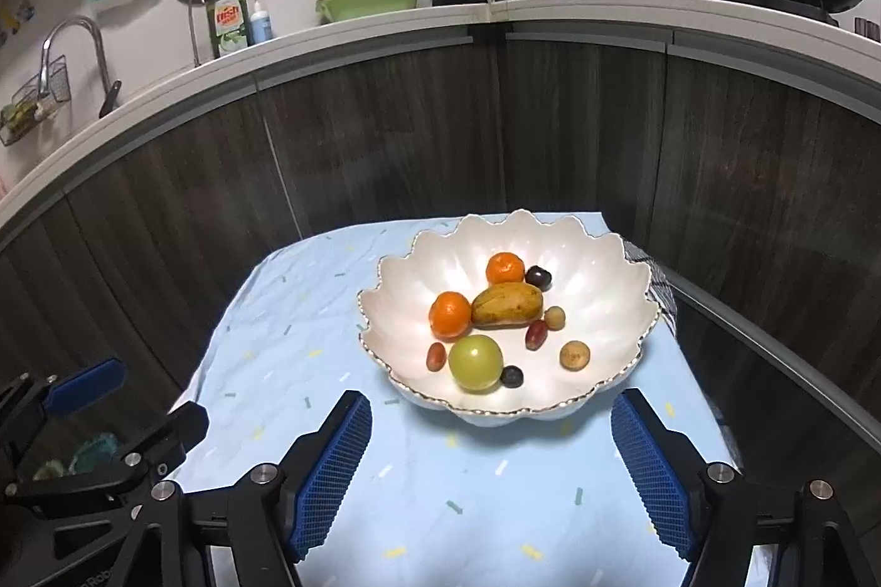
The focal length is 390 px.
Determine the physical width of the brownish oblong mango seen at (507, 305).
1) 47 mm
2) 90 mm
1

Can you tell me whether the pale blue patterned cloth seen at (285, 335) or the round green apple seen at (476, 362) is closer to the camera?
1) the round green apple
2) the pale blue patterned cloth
1

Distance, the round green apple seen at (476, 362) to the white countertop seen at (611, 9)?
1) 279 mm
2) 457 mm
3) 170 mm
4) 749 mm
2

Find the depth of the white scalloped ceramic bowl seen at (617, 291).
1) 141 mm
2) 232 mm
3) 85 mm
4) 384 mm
4

